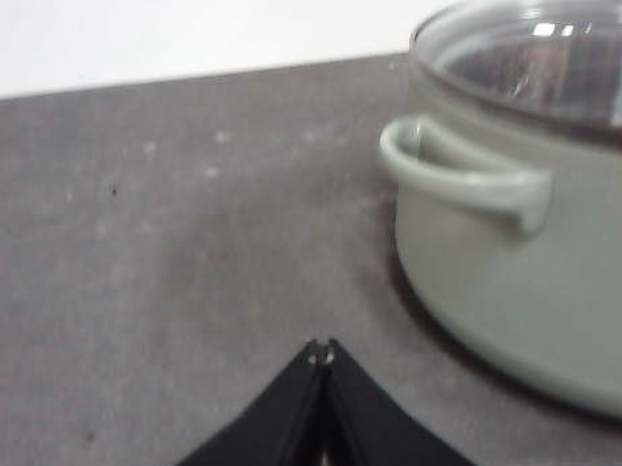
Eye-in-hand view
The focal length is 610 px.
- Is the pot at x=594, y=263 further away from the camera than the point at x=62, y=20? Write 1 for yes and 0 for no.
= 0
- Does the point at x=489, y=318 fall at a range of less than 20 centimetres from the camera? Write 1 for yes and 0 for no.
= 0
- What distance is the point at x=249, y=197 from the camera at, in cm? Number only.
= 46.1
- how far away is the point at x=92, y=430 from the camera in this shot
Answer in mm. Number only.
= 280
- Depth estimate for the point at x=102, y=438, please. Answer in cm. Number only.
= 27.6
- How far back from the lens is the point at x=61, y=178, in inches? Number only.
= 19.7
